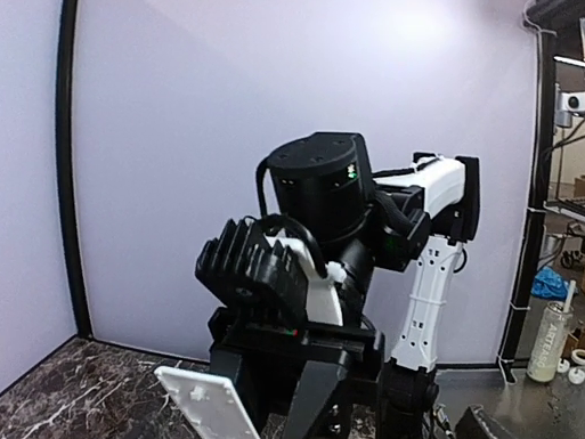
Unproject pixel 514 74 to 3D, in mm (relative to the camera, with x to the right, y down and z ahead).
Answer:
(416, -275, 620)

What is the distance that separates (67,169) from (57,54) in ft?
0.907

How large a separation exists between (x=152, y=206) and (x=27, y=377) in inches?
18.29

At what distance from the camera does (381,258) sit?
0.297 m

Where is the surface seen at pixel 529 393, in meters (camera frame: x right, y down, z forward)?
(0.471, 0.347, 0.627)

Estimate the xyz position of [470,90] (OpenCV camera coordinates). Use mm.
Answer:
(326, -239, 644)

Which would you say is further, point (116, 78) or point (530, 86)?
point (116, 78)

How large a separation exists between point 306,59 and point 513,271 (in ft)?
1.917

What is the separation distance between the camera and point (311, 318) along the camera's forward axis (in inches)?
8.64

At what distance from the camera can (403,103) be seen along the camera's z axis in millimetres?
673

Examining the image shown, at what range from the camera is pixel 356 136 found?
9.97 inches

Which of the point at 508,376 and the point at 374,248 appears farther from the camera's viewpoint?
the point at 508,376

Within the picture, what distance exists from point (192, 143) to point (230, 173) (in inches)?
4.06

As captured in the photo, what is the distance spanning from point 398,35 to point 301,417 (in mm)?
672

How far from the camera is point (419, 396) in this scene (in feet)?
1.636

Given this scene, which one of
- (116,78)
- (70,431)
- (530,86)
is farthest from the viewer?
(116,78)

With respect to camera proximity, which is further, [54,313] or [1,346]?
[54,313]

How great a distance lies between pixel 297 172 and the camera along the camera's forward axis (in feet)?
0.737

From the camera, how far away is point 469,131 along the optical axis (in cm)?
66.1

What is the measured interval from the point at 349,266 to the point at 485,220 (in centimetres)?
55.1

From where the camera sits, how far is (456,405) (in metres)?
0.626

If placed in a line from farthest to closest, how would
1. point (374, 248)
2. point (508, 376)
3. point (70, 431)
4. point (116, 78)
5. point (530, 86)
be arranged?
point (116, 78) > point (508, 376) > point (530, 86) > point (70, 431) > point (374, 248)

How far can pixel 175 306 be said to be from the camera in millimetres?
851
